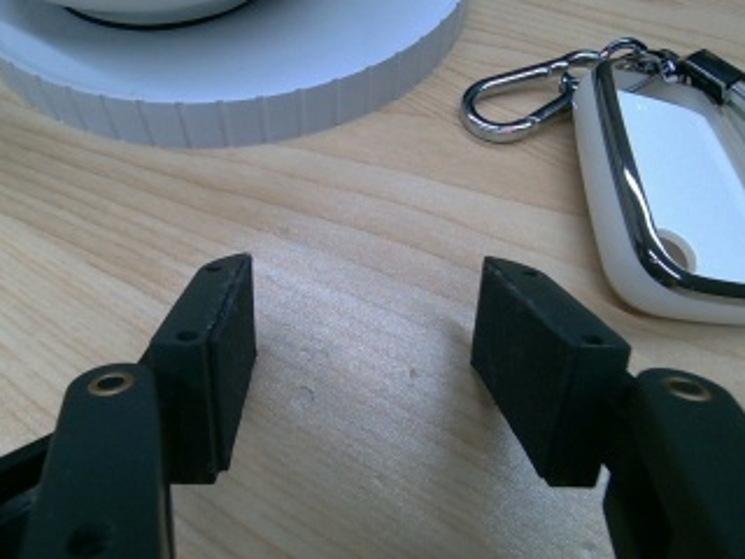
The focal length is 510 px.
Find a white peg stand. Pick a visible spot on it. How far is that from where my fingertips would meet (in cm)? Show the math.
Where the fingertips would meet: at (365, 308), depth ≈ 11.2 cm
White peg stand: at (254, 75), depth ≈ 13.2 cm
Ahead = object depth - fingertip depth = 13.2 - 11.2 = 2.0 cm
Right of the fingertips ≈ -2.7 cm
Down from the fingertips ≈ -6.0 cm
Straight-line distance = √(ahead² + right² + down²) = √(2.0² + (-2.7)² + (-6.0)²) = 6.9 cm
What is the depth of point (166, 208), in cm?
12.7
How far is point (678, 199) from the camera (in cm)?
11.4
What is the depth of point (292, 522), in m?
0.092
